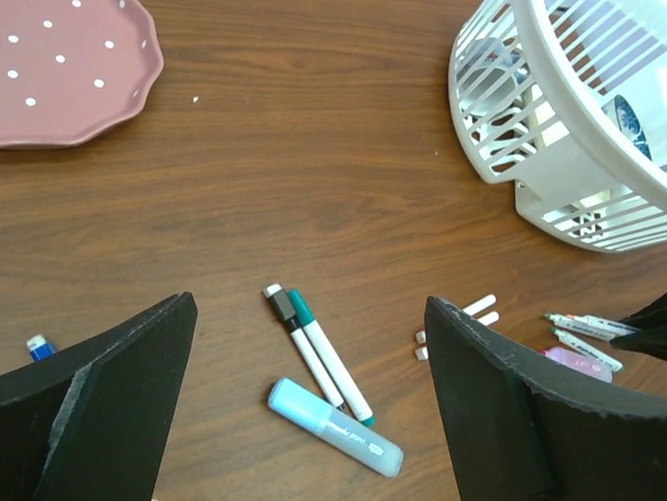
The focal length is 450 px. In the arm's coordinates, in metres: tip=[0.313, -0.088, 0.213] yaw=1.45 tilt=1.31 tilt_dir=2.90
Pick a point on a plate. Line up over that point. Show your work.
Plate: pixel (64, 59)
Spot straight below the gripper: (203, 376)
Offset right in the picture: about -0.137 m
Offset up in the picture: about 0.225 m
Picture right, in the arm's axes = (cos(yaw), sin(yaw)) = (cos(1.45), sin(1.45)) = (0.121, 0.993)
Picture up, in the arm's axes = (-sin(yaw), cos(yaw)) = (-0.993, 0.121)
Move = offset right * picture right + offset up * picture up = -0.137 * (0.121, 0.993) + 0.225 * (-0.993, 0.121) = (-0.240, -0.109) m
Target = tip + move = (0.313, -0.088) + (-0.240, -0.109) = (0.073, -0.197) m
Length of the move = sqrt((-0.240)^2 + (-0.109)^2) = 0.264 m
Lined up already (within 0.02 m)? 0.264 >= 0.02, so no
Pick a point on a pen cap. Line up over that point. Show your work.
Pen cap: pixel (306, 318)
Spot straight below the gripper: (203, 376)
Offset right in the picture: about 0.074 m
Offset up in the picture: about 0.047 m
Picture right, in the arm's axes = (cos(yaw), sin(yaw)) = (cos(1.45), sin(1.45)) = (0.121, 0.993)
Picture up, in the arm's axes = (-sin(yaw), cos(yaw)) = (-0.993, 0.121)
Move = offset right * picture right + offset up * picture up = 0.074 * (0.121, 0.993) + 0.047 * (-0.993, 0.121) = (-0.038, 0.079) m
Target = tip + move = (0.313, -0.088) + (-0.038, 0.079) = (0.275, -0.009) m
Length of the move = sqrt((-0.038)^2 + 0.079^2) = 0.088 m
Lined up already (within 0.02 m)? 0.088 >= 0.02, so no
